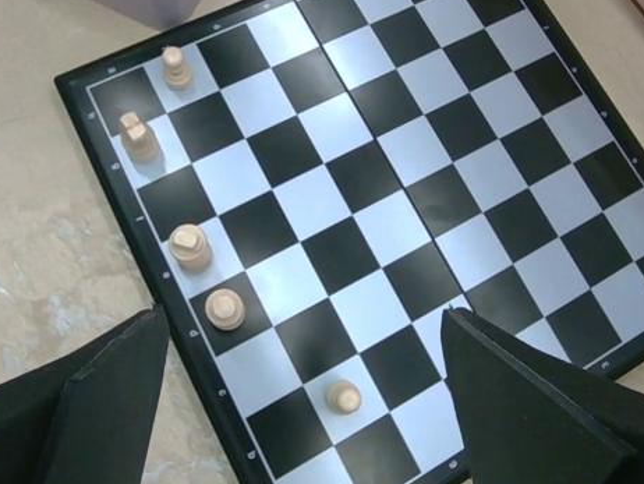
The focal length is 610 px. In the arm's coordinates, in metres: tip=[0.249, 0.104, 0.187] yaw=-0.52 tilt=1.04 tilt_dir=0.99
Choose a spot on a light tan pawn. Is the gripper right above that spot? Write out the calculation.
Light tan pawn: at (137, 135)
Going straight down, the gripper lands at: (271, 336)
Error right in the picture ~ -0.067 m
Error up in the picture ~ 0.092 m
Picture right, in the arm's axes = (cos(yaw), sin(yaw)) = (cos(-0.52), sin(-0.52)) = (0.868, -0.497)
Picture up, in the arm's axes = (-sin(yaw), cos(yaw)) = (0.497, 0.868)
Move = error right * picture right + error up * picture up = -0.067 * (0.868, -0.497) + 0.092 * (0.497, 0.868) = (-0.012, 0.113) m
Target = tip + move = (0.249, 0.104) + (-0.012, 0.113) = (0.237, 0.217) m
Distance to move = sqrt((-0.012)**2 + 0.113**2) = 0.114 m
Lined up (within 0.02 m)? 0.114 >= 0.02, so no
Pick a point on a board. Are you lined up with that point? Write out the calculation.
Board: at (409, 173)
Going straight down, the gripper lands at: (271, 336)
Error right in the picture ~ 0.075 m
Error up in the picture ~ 0.087 m
Picture right, in the arm's axes = (cos(yaw), sin(yaw)) = (cos(-0.52), sin(-0.52)) = (0.868, -0.497)
Picture up, in the arm's axes = (-sin(yaw), cos(yaw)) = (0.497, 0.868)
Move = error right * picture right + error up * picture up = 0.075 * (0.868, -0.497) + 0.087 * (0.497, 0.868) = (0.108, 0.038) m
Target = tip + move = (0.249, 0.104) + (0.108, 0.038) = (0.357, 0.142) m
Distance to move = sqrt(0.108**2 + 0.038**2) = 0.114 m
Lined up (within 0.02 m)? 0.114 >= 0.02, so no
